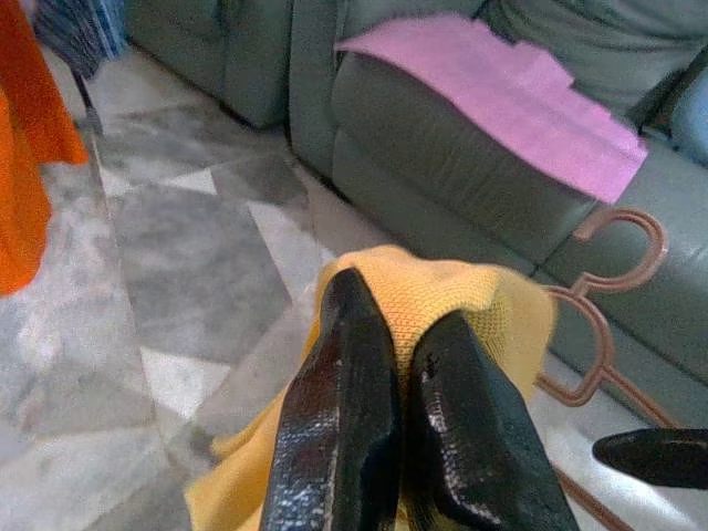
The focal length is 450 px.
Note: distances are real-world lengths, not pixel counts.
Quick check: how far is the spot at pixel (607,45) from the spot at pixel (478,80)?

Just about 43.3 cm.

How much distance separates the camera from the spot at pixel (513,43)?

It's roughly 111.4 cm from the lens.

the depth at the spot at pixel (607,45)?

The depth is 104.6 cm.

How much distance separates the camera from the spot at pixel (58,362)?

Roughly 76.2 cm from the viewpoint.

